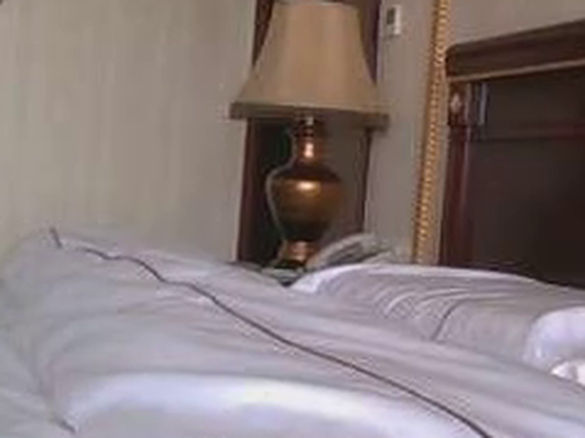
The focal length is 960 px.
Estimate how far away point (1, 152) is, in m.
3.389
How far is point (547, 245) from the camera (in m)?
1.917
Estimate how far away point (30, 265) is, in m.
1.407
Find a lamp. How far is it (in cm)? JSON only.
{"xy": [309, 79], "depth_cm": 244.8}
